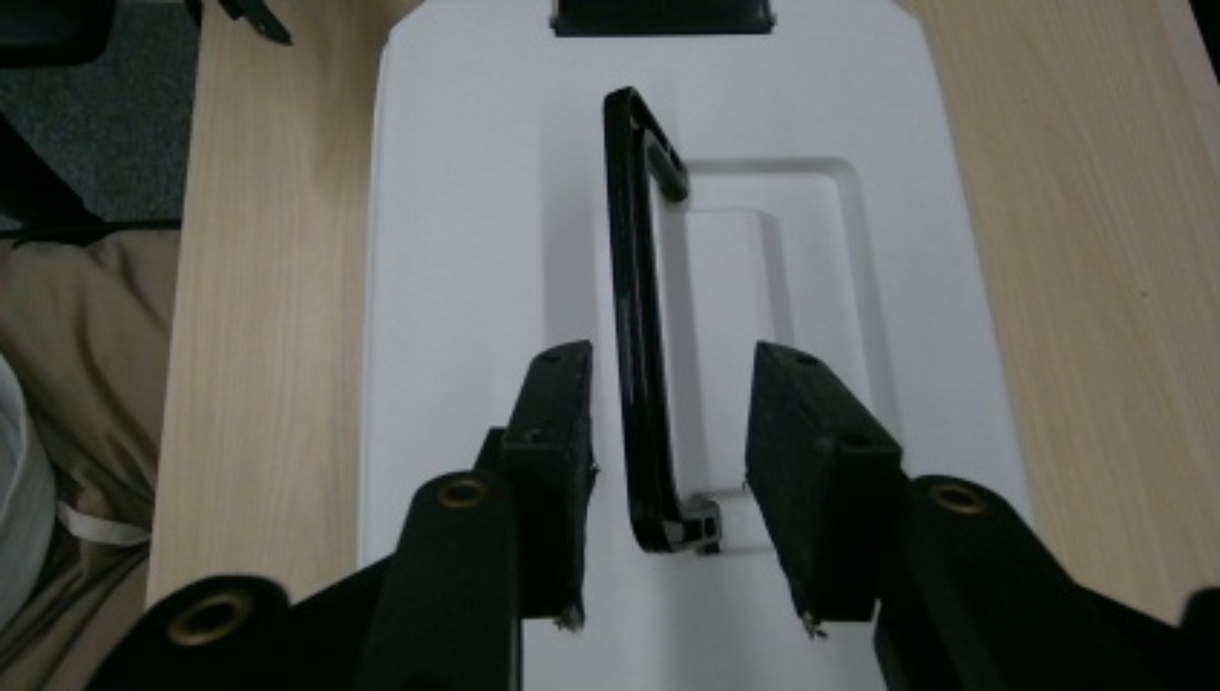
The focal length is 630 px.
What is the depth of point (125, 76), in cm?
106.0
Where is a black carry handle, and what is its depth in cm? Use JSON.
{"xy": [643, 306], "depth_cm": 13.6}
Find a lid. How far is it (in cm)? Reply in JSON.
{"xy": [925, 217], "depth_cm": 18.6}
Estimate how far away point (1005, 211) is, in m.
0.35
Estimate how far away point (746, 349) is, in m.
0.17
